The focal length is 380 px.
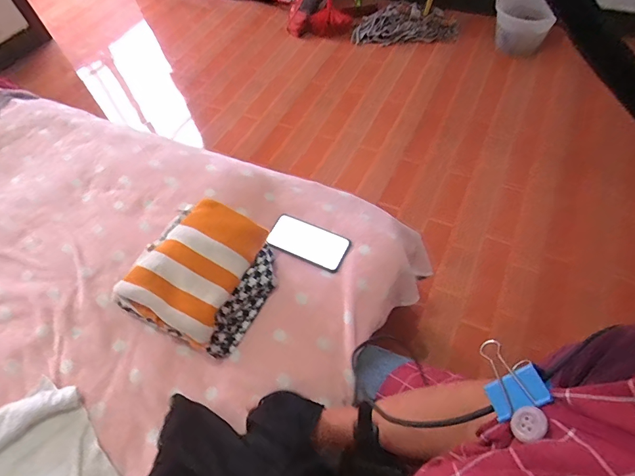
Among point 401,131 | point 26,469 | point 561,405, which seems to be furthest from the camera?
point 401,131

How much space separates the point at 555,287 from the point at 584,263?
0.496 feet

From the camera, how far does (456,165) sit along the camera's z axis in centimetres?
157.1

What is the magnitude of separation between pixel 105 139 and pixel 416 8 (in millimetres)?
1877

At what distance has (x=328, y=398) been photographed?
62.9 cm

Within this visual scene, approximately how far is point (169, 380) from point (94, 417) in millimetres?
119

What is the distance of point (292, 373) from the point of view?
25.92 inches

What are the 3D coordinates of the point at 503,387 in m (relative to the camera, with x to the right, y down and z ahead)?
(0.133, 0.107, 0.264)

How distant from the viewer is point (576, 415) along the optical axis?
0.720ft

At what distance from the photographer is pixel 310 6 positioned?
222.0 centimetres

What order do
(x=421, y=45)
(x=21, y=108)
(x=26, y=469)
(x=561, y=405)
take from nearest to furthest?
(x=561, y=405) → (x=26, y=469) → (x=21, y=108) → (x=421, y=45)

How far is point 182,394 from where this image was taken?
646 millimetres

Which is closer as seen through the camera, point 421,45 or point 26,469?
point 26,469

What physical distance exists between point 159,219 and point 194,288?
0.797ft

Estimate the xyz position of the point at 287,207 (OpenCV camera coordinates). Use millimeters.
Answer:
(-63, -66, 823)

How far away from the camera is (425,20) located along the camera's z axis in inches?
81.76

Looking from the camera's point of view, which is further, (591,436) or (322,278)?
(322,278)

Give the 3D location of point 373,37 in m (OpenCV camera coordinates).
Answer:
(0.316, -1.114, 2.108)

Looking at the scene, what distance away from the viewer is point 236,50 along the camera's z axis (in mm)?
1952

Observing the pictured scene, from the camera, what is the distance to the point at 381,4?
2.231m

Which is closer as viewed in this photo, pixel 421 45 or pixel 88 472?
pixel 88 472

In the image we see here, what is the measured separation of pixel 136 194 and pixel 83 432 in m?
0.460
